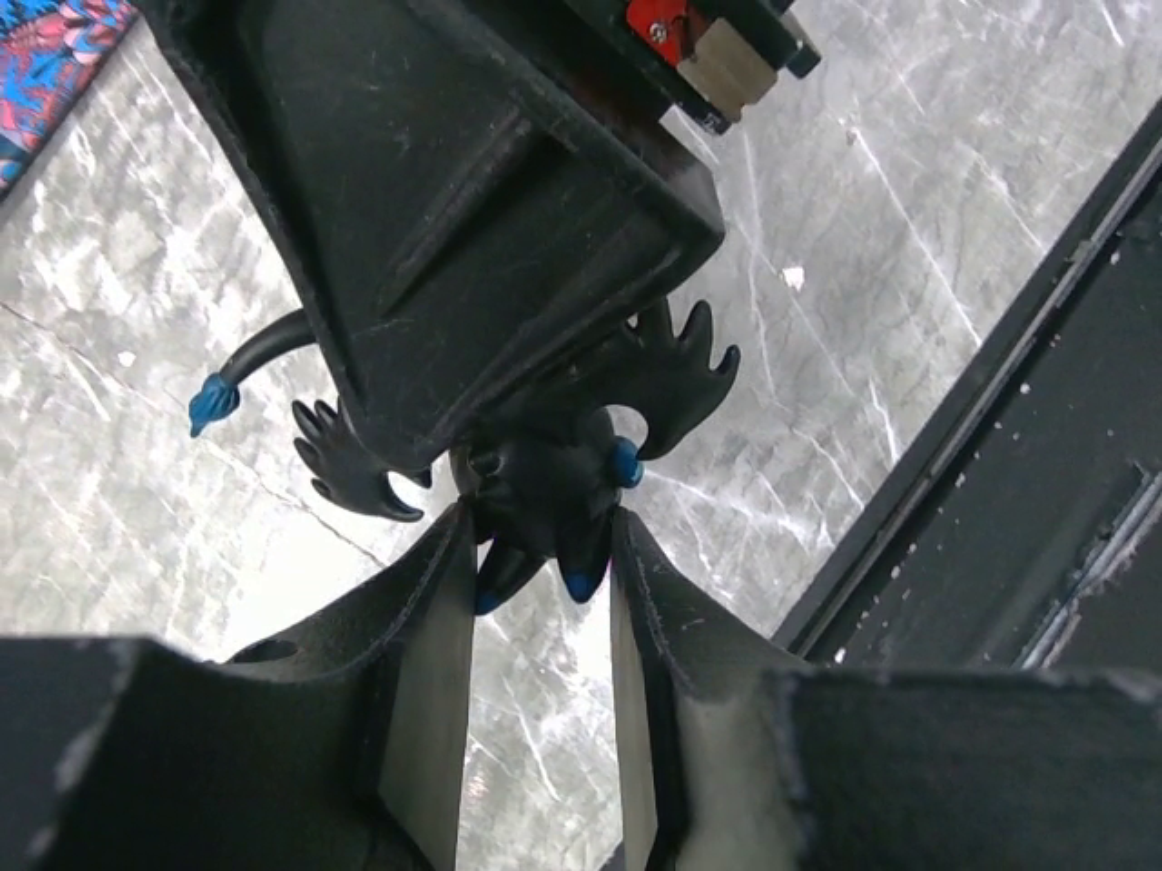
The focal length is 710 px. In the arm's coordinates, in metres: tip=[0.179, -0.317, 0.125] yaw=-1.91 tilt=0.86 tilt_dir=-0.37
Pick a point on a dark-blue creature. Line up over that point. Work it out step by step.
Dark-blue creature: at (545, 499)
Going straight down, the gripper lands at: (550, 524)
Error right in the image ≈ 0.000 m
Error up in the image ≈ 0.007 m
Image right, in the arm's axes = (cos(yaw), sin(yaw)) = (cos(-1.91), sin(-1.91)) = (-0.333, -0.943)
Image up, in the arm's axes = (-sin(yaw), cos(yaw)) = (0.943, -0.333)
Move = error right × image right + error up × image up = 0.000 × (-0.333, -0.943) + 0.007 × (0.943, -0.333) = (0.007, -0.002) m
Goal = tip + move = (0.179, -0.317) + (0.007, -0.002) = (0.186, -0.319) m
Length of the move = √(0.007² + (-0.002)²) = 0.007 m
Already lined up (within 0.02 m)? 0.007 < 0.02, so yes
